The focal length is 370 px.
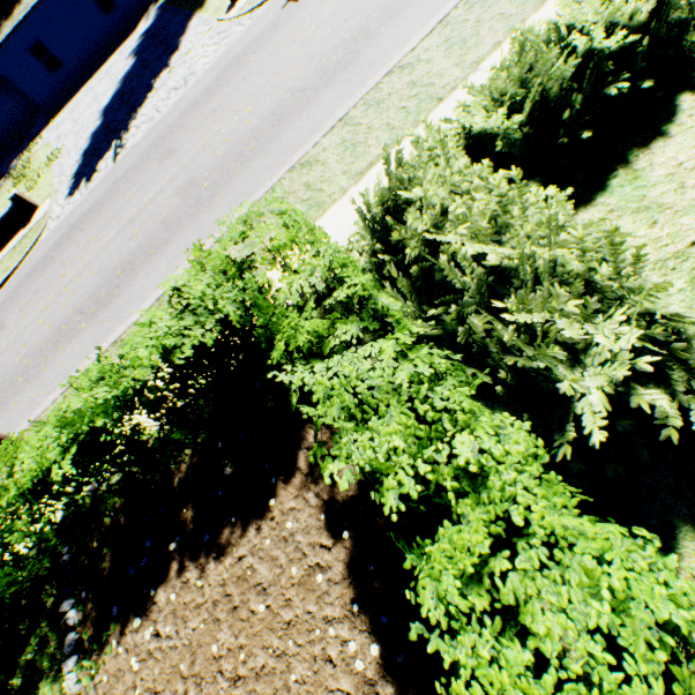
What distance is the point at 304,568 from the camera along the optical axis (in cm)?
417

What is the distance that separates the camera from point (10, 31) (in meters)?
22.4

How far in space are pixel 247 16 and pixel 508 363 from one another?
16.8 metres

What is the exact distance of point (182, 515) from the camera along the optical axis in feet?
17.5

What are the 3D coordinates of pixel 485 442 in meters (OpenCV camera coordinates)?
(0.84, 0.58, 2.22)

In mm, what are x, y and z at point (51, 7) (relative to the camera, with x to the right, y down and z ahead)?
(-17645, -20240, 22690)

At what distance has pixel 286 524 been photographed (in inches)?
175

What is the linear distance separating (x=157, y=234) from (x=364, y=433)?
9.29m

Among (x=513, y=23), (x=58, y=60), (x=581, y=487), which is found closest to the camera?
(x=581, y=487)

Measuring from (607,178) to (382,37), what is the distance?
6774mm

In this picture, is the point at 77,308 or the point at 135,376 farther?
the point at 77,308

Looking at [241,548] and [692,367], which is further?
[241,548]

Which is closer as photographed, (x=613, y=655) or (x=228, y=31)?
(x=613, y=655)

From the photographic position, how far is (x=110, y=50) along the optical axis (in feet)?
80.6

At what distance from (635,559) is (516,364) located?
1.53 meters

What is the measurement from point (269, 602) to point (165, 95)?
17.1m

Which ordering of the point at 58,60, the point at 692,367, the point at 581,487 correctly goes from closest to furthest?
the point at 692,367, the point at 581,487, the point at 58,60

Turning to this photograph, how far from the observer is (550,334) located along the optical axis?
2.78 meters

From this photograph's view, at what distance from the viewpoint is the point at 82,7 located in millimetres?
23289

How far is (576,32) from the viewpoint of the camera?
4591mm

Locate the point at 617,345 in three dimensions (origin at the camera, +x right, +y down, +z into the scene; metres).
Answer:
(1.85, -0.01, 2.52)

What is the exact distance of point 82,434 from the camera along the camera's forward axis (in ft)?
14.9

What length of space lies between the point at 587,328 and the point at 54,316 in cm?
1279
